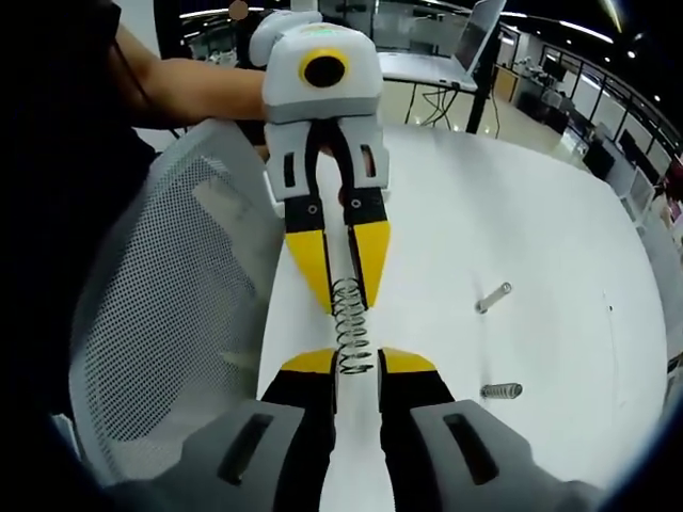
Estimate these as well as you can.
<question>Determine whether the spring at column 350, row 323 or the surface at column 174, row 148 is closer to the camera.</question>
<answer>the spring at column 350, row 323</answer>
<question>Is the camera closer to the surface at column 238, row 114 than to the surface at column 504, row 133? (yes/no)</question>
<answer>yes</answer>
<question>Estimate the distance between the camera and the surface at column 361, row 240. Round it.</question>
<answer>13 cm</answer>
